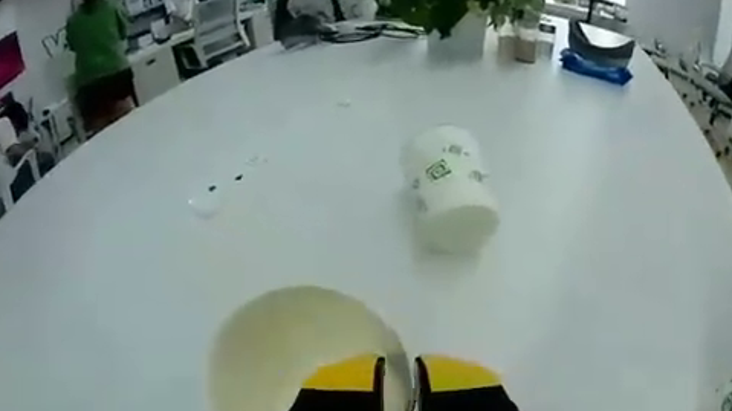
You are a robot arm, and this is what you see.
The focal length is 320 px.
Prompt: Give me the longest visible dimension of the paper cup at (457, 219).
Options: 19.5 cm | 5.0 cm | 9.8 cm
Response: 9.8 cm

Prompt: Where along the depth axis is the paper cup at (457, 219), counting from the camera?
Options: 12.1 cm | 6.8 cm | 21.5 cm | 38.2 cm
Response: 21.5 cm

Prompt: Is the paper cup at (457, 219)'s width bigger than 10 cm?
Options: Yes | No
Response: No

